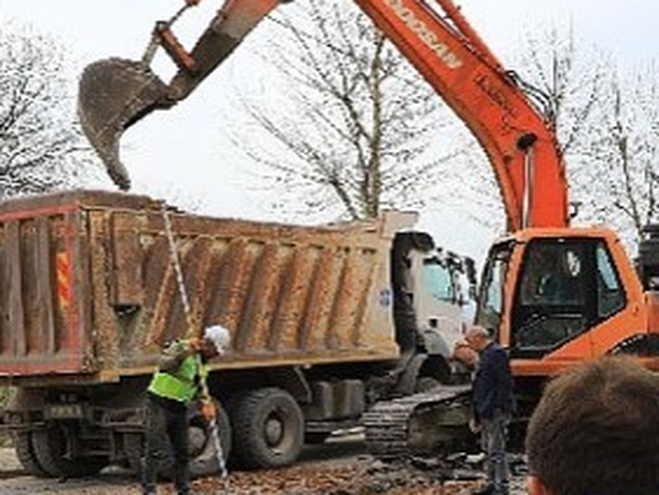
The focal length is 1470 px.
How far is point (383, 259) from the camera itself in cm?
1894

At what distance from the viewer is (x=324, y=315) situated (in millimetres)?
17896

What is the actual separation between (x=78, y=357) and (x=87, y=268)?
911 mm

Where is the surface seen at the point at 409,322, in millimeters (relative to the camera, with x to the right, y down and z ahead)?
(1058, 998, 19584)

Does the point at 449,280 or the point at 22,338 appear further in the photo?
the point at 449,280

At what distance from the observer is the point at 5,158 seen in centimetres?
2827

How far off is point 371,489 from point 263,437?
287 centimetres

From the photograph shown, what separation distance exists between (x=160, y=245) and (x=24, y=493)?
2.97m

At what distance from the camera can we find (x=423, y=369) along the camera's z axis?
776 inches

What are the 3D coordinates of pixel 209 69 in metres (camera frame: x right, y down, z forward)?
(-1.26, -1.88, 15.58)

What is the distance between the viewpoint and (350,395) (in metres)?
18.5

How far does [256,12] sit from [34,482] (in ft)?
19.4

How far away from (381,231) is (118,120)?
513 cm

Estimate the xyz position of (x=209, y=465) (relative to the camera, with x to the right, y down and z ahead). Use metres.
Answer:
(-1.30, 2.38, 15.95)

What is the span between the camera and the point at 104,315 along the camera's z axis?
49.0 ft

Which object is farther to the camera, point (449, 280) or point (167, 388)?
point (449, 280)

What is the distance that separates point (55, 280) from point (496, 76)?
18.9ft

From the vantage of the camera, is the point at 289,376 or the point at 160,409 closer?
the point at 160,409

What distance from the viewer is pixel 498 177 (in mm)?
17556

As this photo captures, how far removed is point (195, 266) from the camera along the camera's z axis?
15940mm

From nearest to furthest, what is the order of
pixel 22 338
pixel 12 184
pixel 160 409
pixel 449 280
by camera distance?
pixel 160 409 → pixel 22 338 → pixel 449 280 → pixel 12 184

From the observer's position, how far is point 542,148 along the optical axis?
57.3ft

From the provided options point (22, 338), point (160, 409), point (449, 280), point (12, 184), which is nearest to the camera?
point (160, 409)
